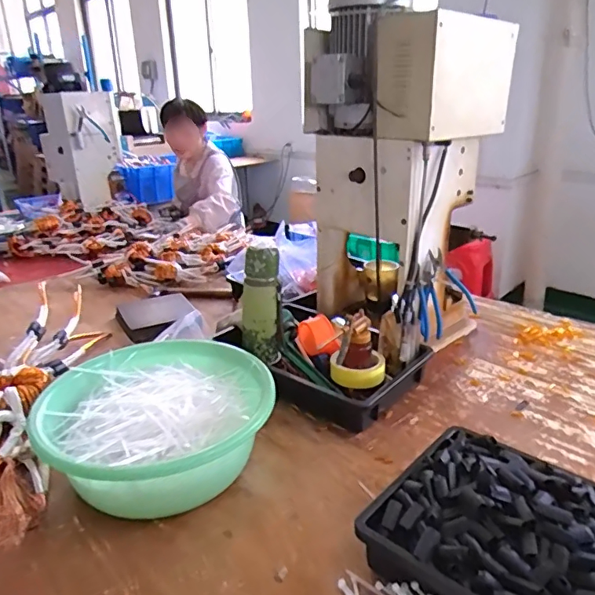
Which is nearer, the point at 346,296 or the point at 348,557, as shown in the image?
the point at 348,557

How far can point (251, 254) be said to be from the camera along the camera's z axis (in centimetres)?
88.3

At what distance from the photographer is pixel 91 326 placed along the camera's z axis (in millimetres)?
1146

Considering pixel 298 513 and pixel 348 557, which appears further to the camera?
pixel 298 513

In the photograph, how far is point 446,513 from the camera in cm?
55.8

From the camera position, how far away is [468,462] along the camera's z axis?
0.610 m

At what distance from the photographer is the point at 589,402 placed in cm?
85.6

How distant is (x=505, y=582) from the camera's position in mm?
474

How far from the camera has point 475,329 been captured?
1.122 m

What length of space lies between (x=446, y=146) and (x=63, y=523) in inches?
33.13

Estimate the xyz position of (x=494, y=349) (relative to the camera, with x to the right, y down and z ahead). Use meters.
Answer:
(0.406, 0.107, 1.034)

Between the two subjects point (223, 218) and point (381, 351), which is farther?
point (223, 218)

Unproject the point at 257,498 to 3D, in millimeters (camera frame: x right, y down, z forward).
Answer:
(-52, 263, 670)

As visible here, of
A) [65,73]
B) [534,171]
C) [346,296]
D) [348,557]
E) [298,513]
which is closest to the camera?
[348,557]

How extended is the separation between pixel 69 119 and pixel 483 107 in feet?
4.576

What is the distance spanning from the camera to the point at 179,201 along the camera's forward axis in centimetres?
216.8

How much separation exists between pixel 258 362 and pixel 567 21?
2407 mm

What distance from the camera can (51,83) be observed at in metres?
1.634

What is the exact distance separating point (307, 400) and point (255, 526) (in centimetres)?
25.3

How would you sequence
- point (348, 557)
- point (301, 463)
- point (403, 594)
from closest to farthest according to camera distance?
point (403, 594)
point (348, 557)
point (301, 463)

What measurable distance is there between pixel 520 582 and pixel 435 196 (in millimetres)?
652

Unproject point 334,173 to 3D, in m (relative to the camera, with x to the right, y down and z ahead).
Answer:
(0.074, -0.249, 1.003)
